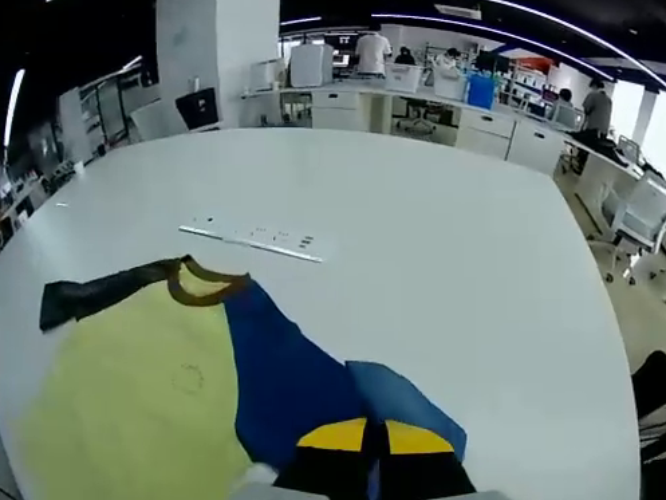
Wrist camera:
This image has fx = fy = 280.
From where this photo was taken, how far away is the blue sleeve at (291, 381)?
0.229 metres
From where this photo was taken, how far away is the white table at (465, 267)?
0.345 metres
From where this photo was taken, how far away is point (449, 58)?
4.160 metres
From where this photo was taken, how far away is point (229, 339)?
0.266 metres
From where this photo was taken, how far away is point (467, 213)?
0.452 metres
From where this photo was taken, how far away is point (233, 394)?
0.218 metres
